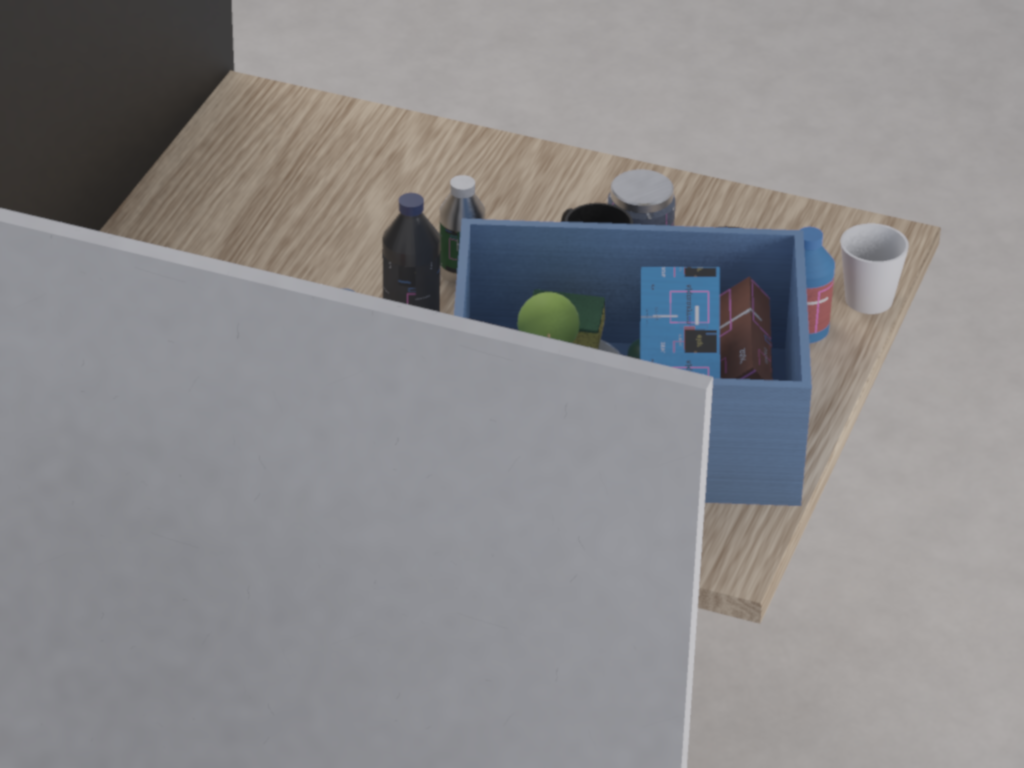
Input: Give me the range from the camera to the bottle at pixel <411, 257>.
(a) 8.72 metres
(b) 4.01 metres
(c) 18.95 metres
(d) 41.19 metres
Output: (b) 4.01 metres
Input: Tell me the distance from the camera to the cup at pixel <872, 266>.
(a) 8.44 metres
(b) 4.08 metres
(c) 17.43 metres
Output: (b) 4.08 metres
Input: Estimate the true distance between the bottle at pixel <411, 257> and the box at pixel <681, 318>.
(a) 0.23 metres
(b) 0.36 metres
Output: (b) 0.36 metres
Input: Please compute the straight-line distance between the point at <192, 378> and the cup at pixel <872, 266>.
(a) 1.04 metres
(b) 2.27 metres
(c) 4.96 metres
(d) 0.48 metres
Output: (a) 1.04 metres
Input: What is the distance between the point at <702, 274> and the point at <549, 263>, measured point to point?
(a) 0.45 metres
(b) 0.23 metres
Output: (b) 0.23 metres
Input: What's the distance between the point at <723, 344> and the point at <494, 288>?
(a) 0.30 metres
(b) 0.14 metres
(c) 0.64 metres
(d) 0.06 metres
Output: (a) 0.30 metres
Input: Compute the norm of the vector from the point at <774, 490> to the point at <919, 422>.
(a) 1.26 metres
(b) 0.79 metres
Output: (a) 1.26 metres
